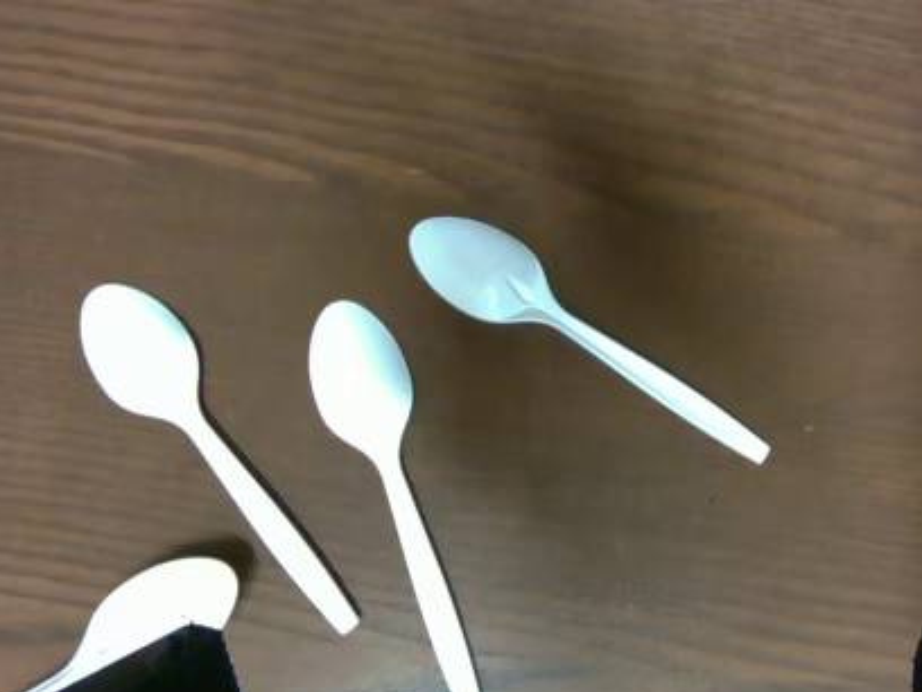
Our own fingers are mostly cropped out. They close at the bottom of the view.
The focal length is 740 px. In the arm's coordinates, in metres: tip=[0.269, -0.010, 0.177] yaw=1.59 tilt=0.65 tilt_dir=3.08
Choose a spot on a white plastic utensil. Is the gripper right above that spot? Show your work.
White plastic utensil: at (141, 351)
Where the gripper would land: (528, 591)
Offset right in the image ≈ -0.153 m
Offset up in the image ≈ 0.089 m
Image right, in the arm's axes = (cos(yaw), sin(yaw)) = (cos(1.59), sin(1.59)) = (-0.019, 1.000)
Image up, in the arm's axes = (-sin(yaw), cos(yaw)) = (-1.000, -0.019)
Move = offset right × image right + offset up × image up = -0.153 × (-0.019, 1.000) + 0.089 × (-1.000, -0.019) = (-0.086, -0.155) m
Goal = tip + move = (0.269, -0.010) + (-0.086, -0.155) = (0.183, -0.165) m
Distance to move = √((-0.086)² + (-0.155)²) = 0.177 m
Lined up (within 0.02 m)? 0.177 ≥ 0.02, so no
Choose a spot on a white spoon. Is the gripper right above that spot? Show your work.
White spoon: at (362, 383)
Where the gripper would land: (528, 591)
Offset right in the image ≈ -0.067 m
Offset up in the image ≈ 0.078 m
Image right, in the arm's axes = (cos(yaw), sin(yaw)) = (cos(1.59), sin(1.59)) = (-0.019, 1.000)
Image up, in the arm's axes = (-sin(yaw), cos(yaw)) = (-1.000, -0.019)
Move = offset right × image right + offset up × image up = -0.067 × (-0.019, 1.000) + 0.078 × (-1.000, -0.019) = (-0.077, -0.068) m
Goal = tip + move = (0.269, -0.010) + (-0.077, -0.068) = (0.192, -0.078) m
Distance to move = √((-0.077)² + (-0.068)²) = 0.103 m
Lined up (within 0.02 m)? 0.103 ≥ 0.02, so no
